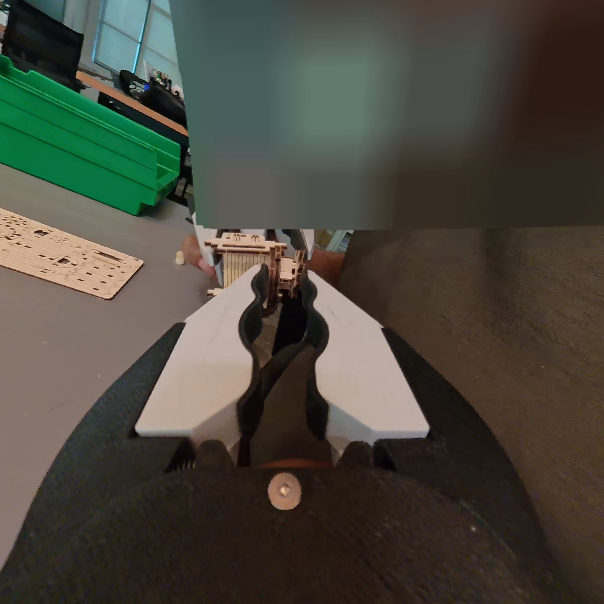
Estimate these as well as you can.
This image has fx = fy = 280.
Question: I'd like the distance from the camera to the long green bin at (60,134). Answer in a sentence.
Answer: Along the camera's viewing axis, the long green bin at (60,134) is 344 millimeters out.

Question: Tell me which of the grey counter at (42,325) and the spot at pixel (541,500) is more distant from the lens. Answer in a sentence.
Answer: As for the grey counter at (42,325) and the spot at pixel (541,500), the farther away is the grey counter at (42,325).

Question: Tell me the distance between the camera and the spot at pixel (24,464). Answer in a sentence.
Answer: As far as I can tell, the spot at pixel (24,464) is 129 millimeters from the camera.

Question: Work out how far the spot at pixel (283,426) is from the camera's viewpoint. Answer in a sentence.
Answer: The picture puts the spot at pixel (283,426) at a depth of 192 millimeters.

Question: Determine the distance from the spot at pixel (24,464) to the spot at pixel (104,203). Answer in a sentence.
Answer: The distance from the spot at pixel (24,464) to the spot at pixel (104,203) is 384 millimeters.

